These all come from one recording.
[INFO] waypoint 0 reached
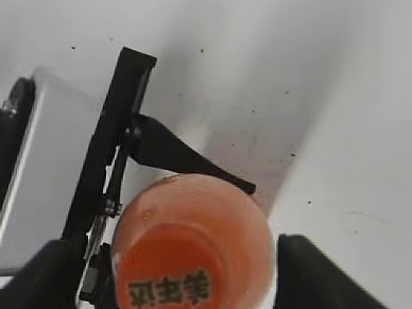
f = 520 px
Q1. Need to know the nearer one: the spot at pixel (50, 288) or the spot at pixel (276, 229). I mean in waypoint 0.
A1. The spot at pixel (50, 288) is the nearer one.

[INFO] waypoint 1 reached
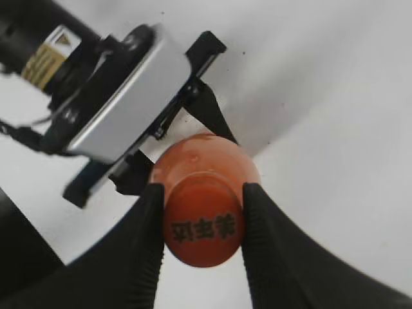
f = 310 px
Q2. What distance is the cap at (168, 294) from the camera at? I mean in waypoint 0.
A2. Roughly 5.1in.

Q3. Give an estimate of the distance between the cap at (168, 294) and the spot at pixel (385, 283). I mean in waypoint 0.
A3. Roughly 10.6in in a straight line.

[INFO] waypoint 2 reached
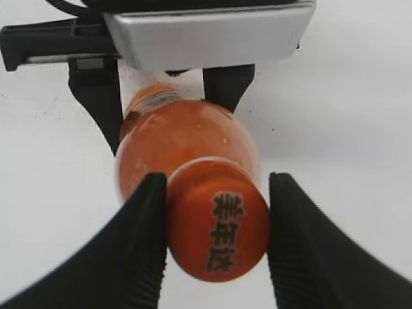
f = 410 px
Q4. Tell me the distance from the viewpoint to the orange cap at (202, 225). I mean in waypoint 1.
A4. 4.1in or so.

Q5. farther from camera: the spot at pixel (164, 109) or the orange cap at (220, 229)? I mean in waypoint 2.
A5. The spot at pixel (164, 109), I'd say.

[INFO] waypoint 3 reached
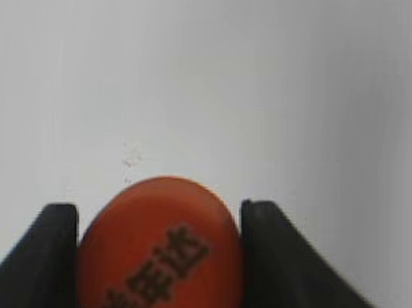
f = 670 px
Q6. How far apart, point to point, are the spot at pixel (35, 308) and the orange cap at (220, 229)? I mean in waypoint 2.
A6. Best guess: 2.0in.

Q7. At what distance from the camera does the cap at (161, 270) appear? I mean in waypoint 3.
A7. About 4.3in from the camera.

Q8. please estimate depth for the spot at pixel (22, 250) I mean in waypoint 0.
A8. Maybe 6.8in.

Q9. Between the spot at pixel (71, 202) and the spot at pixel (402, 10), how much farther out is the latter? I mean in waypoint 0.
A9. By about 7.2in.

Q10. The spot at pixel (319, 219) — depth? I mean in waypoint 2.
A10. Roughly 3.6in.

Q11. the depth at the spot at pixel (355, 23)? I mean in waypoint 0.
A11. It's 14.5in away.

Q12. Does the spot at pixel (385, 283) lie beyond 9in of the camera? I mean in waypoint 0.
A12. yes

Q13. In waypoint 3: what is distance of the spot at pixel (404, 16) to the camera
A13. The spot at pixel (404, 16) sits about 12.0in away.

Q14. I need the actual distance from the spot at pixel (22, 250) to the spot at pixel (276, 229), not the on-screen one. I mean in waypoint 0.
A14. 9.0in

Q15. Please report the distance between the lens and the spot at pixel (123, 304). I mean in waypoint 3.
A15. Estimated at 4.3in.

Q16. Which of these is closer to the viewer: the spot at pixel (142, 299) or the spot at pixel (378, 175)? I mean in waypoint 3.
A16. Closer: the spot at pixel (142, 299)

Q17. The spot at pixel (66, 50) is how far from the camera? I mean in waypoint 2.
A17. Somewhere near 8.3in.

